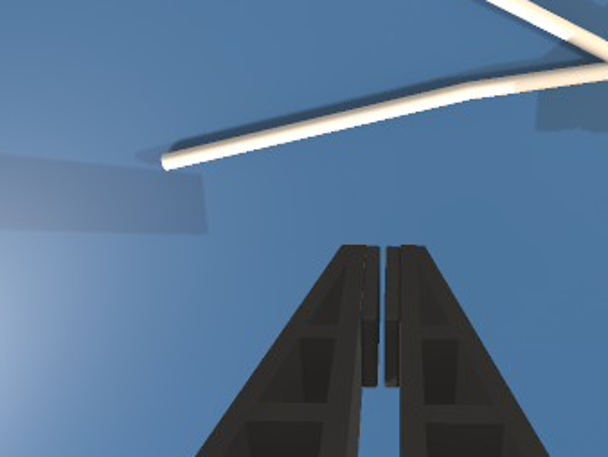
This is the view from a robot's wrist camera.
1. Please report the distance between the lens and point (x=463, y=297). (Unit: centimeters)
Roughly 15.3 cm from the viewpoint.
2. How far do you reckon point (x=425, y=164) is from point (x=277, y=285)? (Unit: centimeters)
They're about 4.4 cm apart.
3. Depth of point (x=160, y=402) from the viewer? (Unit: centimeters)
Somewhere near 18.0 cm.
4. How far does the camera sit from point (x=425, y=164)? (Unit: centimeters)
It's 13.8 cm away.
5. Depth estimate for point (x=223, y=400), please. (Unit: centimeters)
17.7 cm.
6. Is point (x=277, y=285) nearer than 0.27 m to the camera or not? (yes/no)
Yes
